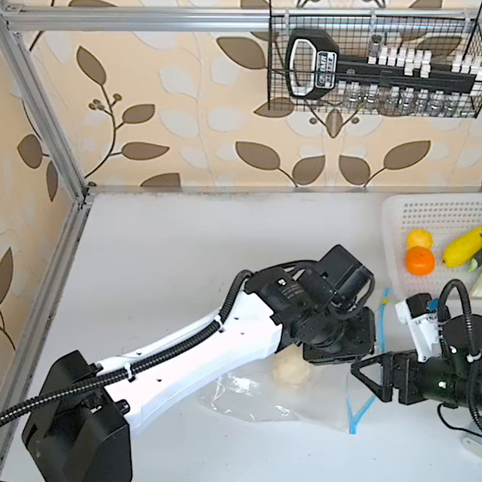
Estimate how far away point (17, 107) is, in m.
1.044
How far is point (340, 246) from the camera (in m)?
0.634
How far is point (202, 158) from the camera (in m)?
1.198
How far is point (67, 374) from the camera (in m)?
0.460
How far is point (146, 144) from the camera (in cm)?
116.6
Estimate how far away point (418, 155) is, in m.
1.196
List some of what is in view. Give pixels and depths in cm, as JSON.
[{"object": "black tool in wire basket", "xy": [312, 77], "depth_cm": 87.6}]
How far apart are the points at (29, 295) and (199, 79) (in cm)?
55.4
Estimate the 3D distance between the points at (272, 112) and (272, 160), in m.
0.127
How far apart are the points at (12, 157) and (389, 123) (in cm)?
75.0
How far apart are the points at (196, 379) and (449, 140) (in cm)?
86.5
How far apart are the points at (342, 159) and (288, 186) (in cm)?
14.5
